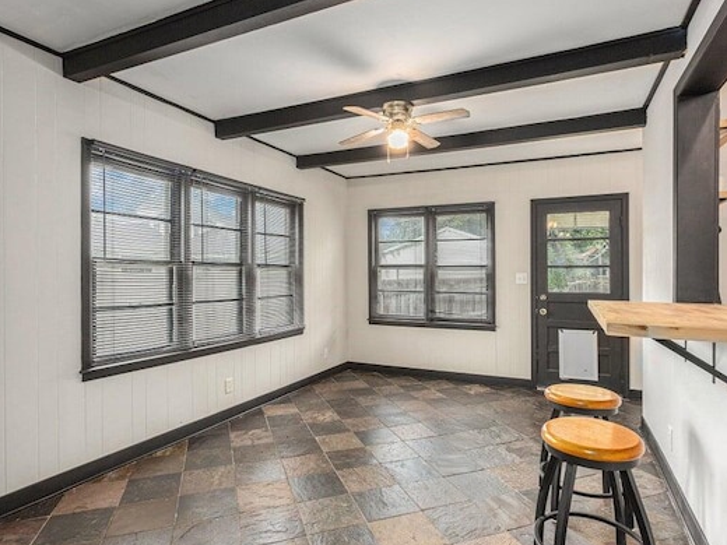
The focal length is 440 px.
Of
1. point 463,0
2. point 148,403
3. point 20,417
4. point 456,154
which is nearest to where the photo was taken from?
point 463,0

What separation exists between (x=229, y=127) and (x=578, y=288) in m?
3.97

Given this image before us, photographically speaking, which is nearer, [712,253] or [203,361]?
[712,253]

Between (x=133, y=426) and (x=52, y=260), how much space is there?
4.32ft

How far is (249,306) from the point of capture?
438 centimetres

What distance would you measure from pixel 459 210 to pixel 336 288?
1908mm

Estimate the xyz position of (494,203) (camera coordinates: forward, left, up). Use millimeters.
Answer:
(5218, -1577, 832)

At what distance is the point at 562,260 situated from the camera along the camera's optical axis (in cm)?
491

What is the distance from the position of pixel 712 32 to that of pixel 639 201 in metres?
3.04

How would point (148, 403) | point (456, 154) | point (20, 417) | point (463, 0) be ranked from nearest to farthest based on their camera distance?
1. point (463, 0)
2. point (20, 417)
3. point (148, 403)
4. point (456, 154)

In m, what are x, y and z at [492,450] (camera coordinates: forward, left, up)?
(3.32, -0.99, -1.36)

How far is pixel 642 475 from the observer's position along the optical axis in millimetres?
2890

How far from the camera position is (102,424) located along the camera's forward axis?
120 inches

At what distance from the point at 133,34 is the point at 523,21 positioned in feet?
7.06

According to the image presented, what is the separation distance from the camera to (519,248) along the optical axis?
16.8 ft

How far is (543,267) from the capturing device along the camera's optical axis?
4990mm

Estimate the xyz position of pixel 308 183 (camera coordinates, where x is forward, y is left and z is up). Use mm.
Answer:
(5303, 659, 1071)

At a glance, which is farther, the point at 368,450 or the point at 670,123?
the point at 368,450

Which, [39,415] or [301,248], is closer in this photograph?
[39,415]

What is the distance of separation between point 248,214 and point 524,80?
2.76 m

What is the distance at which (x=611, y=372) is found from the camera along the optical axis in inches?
185

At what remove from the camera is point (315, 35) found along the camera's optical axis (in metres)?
2.51

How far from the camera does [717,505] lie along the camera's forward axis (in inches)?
74.3
